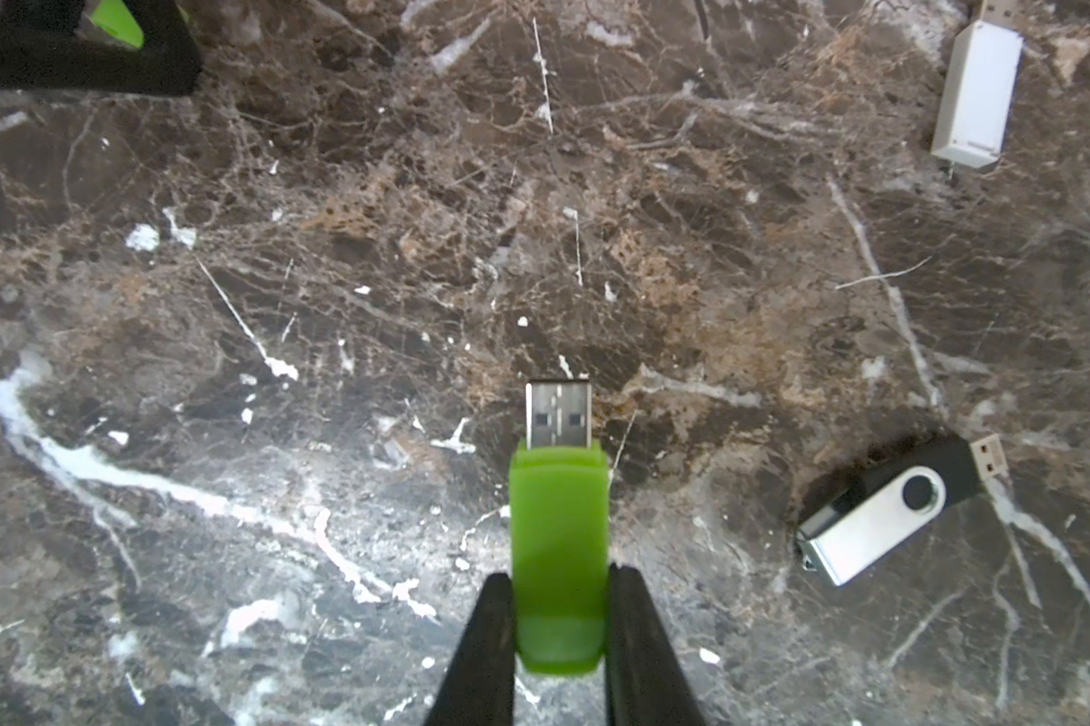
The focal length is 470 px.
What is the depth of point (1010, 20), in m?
0.165
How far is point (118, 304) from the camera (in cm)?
14.6
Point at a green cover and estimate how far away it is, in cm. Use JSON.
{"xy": [558, 477], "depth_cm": 8.6}
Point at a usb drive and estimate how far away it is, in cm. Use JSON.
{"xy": [900, 494], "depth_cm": 15.0}
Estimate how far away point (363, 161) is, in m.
0.151
